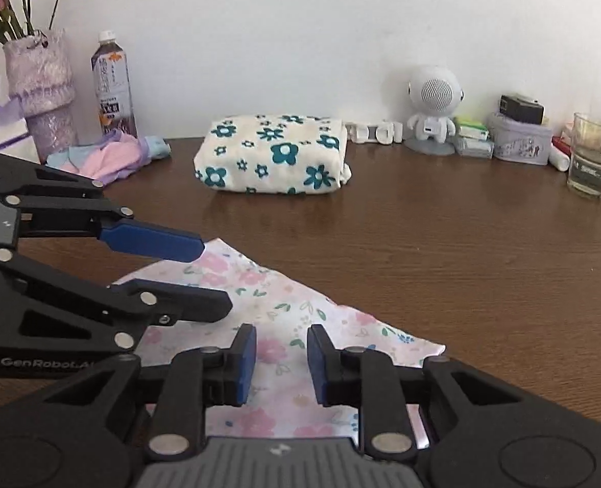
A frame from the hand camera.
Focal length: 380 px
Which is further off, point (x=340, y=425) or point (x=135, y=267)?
point (x=135, y=267)
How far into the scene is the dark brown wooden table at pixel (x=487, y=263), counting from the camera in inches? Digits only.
12.0
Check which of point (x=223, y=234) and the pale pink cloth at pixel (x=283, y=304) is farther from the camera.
point (x=223, y=234)
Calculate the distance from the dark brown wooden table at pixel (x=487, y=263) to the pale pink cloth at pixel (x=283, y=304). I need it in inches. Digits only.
8.1
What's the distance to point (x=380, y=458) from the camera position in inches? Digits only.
2.1
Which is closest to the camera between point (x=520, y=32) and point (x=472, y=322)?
point (x=472, y=322)
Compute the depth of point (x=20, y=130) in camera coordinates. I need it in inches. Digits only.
18.3
